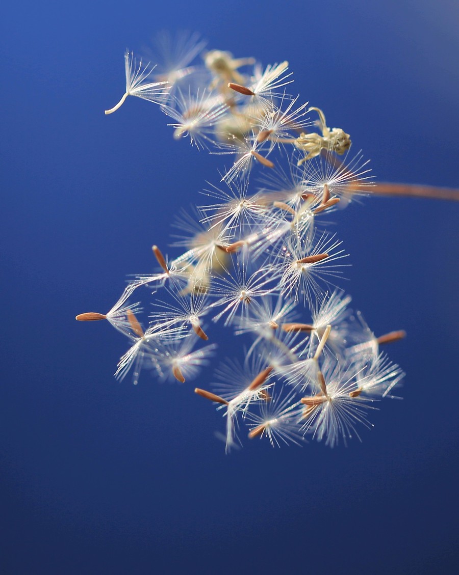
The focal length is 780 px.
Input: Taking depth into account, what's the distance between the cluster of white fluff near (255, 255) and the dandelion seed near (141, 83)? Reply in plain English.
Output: That's roughly 2.6 centimetres.
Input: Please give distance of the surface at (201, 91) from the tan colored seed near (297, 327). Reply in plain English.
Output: Estimated: 2.8 centimetres.
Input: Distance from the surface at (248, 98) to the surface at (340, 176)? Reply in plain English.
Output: Close to 1.4 centimetres.
